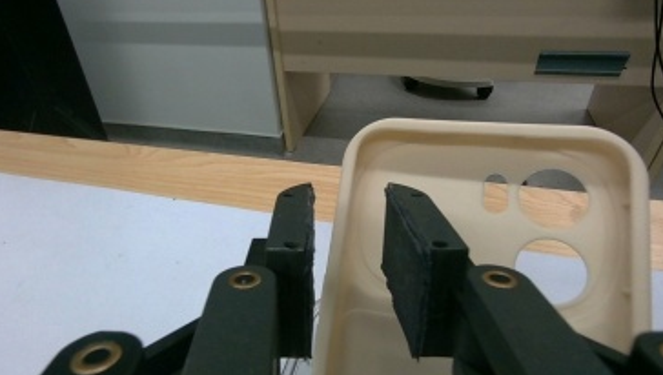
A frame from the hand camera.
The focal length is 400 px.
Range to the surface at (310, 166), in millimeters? Somewhere near 356 millimetres.
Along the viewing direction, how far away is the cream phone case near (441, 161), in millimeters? Approximately 125 millimetres.
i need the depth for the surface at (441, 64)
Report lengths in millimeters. About 1209 millimetres.
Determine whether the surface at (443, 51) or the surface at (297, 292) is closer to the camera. Looks like the surface at (297, 292).
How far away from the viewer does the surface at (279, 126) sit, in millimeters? 1465 millimetres from the camera.
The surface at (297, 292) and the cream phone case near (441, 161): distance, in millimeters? Best guess: 68 millimetres.
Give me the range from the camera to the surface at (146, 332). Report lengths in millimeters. About 201 millimetres from the camera.
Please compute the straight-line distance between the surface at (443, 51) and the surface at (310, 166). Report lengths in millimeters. Best guess: 977 millimetres.
